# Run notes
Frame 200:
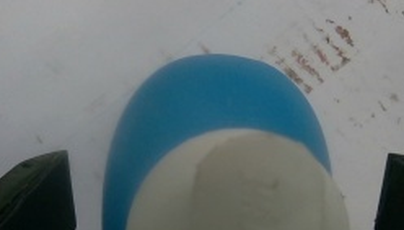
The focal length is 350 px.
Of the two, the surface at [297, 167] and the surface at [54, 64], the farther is the surface at [54, 64].
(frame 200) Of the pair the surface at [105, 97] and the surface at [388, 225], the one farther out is the surface at [105, 97].
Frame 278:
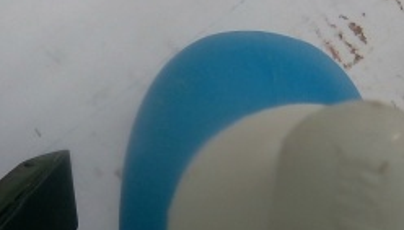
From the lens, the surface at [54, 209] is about three inches away.
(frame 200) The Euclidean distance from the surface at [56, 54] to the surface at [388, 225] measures eight inches.
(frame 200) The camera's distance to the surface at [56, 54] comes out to nine inches.
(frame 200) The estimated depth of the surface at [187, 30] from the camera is ten inches.
